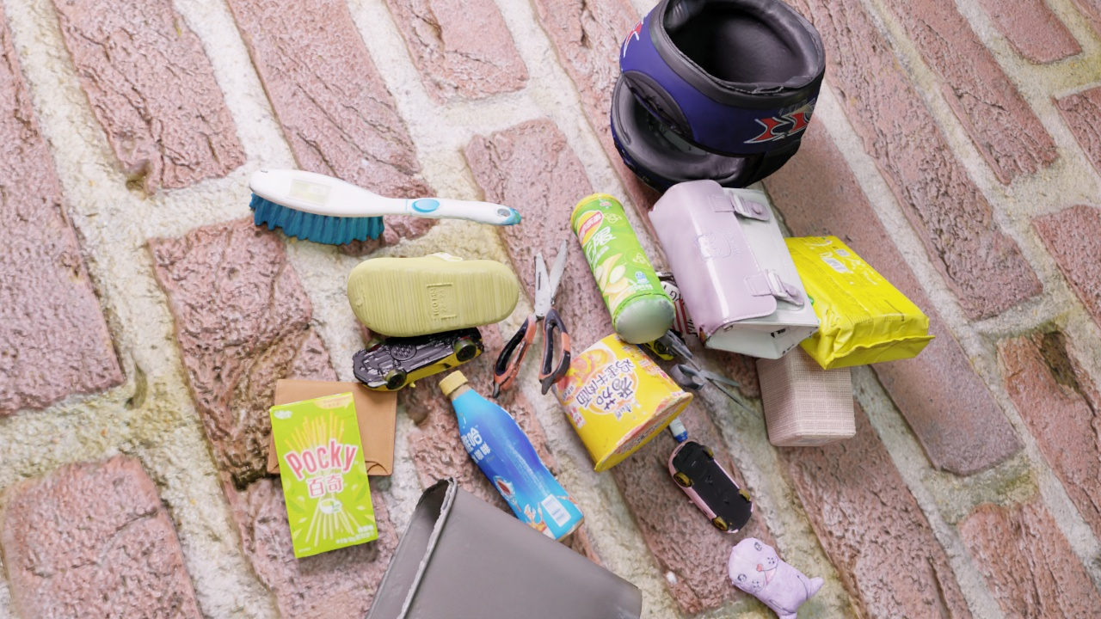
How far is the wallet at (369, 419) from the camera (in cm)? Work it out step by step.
Opposite edges: (269, 443), (394, 443)
Real size across the view ≈ 13.6 cm
Size in pixels = 394 − 269 = 125 px
Focal length ≈ 790 px
Depth = focal length × real size ÷ size in pixels = 790 × 13.6 ÷ 125 = 86.0 cm
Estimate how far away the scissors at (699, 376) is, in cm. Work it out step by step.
Opposite edges: (658, 338), (755, 416)
Real size across the view ≈ 14.8 cm
Size in pixels = √((755 − 658)² + (416 − 338)²) = 124 px
Depth = focal length × real size ÷ size in pixels = 790 × 14.8 ÷ 124 = 94.3 cm
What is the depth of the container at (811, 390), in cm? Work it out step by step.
Opposite edges: (761, 396), (852, 396)
Real size across the view ≈ 11.3 cm
Size in pixels = 852 − 761 = 91 px
Depth = focal length × real size ÷ size in pixels = 790 × 11.3 ÷ 91 = 98.1 cm
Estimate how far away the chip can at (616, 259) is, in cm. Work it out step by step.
Opposite edges: (584, 198), (656, 340)
Real size across the view ≈ 19.0 cm
Size in pixels = √((656 − 584)² + (340 − 198)²) = 159 px
Depth = focal length × real size ÷ size in pixels = 790 × 19.0 ÷ 159 = 94.4 cm
